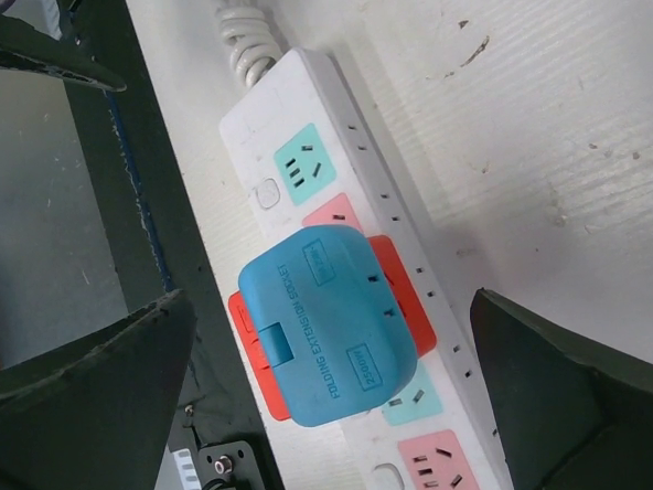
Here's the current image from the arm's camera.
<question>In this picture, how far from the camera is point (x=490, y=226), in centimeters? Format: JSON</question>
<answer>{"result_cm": 22.8}</answer>
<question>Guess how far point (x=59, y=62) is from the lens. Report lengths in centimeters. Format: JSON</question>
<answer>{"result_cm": 23.4}</answer>
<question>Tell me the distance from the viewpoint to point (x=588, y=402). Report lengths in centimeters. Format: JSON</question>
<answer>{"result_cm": 8.0}</answer>
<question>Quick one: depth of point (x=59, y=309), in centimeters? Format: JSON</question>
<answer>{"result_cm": 51.9}</answer>
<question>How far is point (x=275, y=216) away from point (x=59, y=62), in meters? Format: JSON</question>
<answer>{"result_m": 0.130}</answer>
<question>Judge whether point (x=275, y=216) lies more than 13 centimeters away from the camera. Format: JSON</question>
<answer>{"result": true}</answer>
